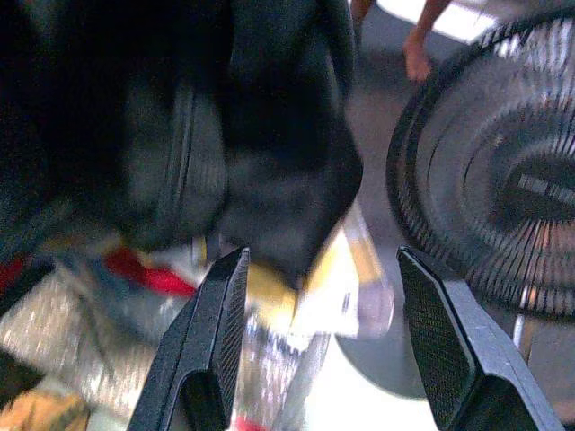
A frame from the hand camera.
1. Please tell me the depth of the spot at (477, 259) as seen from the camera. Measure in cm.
41.8cm
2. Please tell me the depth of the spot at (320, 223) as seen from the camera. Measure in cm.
20.2cm
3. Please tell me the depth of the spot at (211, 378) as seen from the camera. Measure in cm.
7.0cm
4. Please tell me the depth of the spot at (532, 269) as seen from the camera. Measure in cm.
39.0cm
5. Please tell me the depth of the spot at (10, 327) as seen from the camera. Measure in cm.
45.0cm
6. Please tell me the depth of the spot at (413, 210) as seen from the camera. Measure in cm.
42.8cm
